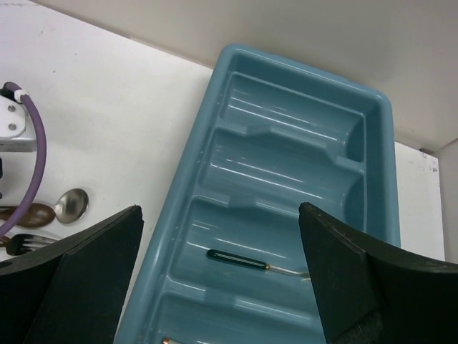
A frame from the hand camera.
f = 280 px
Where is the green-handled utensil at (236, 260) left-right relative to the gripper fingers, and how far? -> 1.4 cm right.
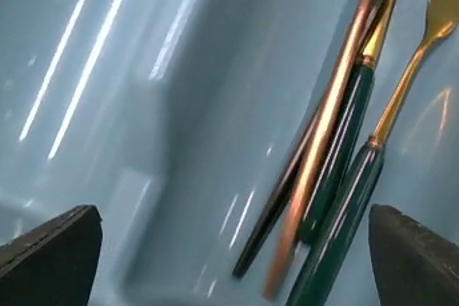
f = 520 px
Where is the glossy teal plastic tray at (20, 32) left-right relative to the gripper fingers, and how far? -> 10.5 cm left.
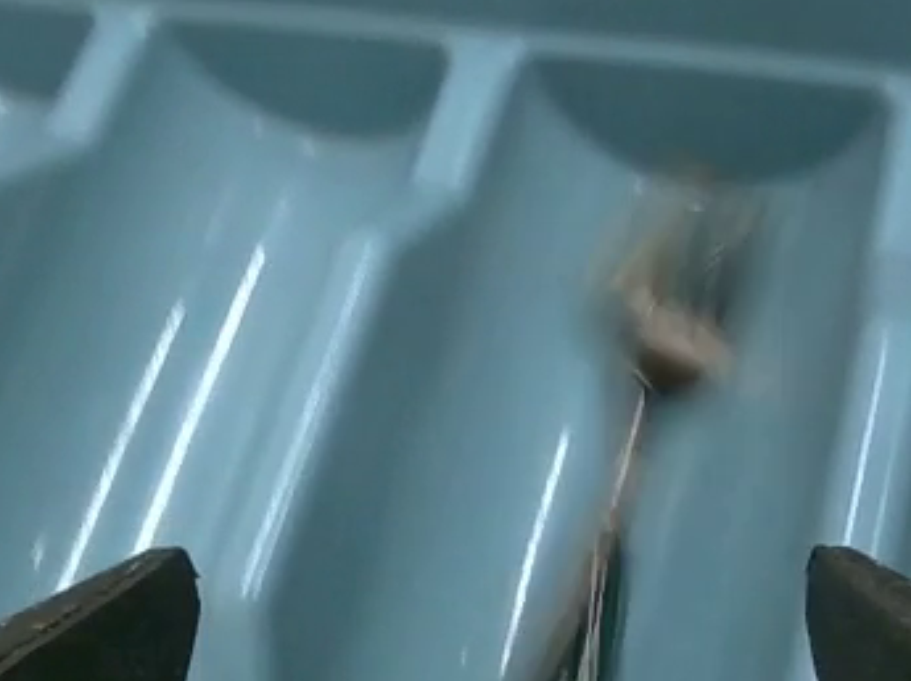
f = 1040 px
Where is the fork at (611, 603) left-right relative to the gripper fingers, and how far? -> 2.6 cm right.
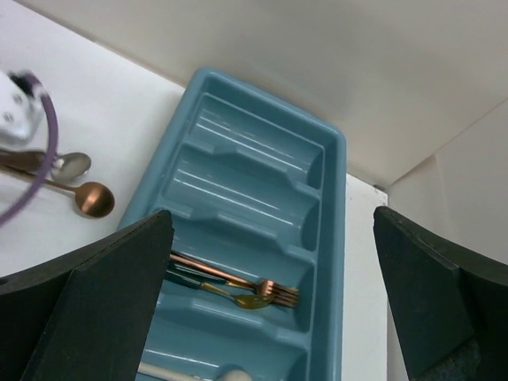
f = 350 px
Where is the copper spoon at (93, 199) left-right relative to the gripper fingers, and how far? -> 25.5 cm left.
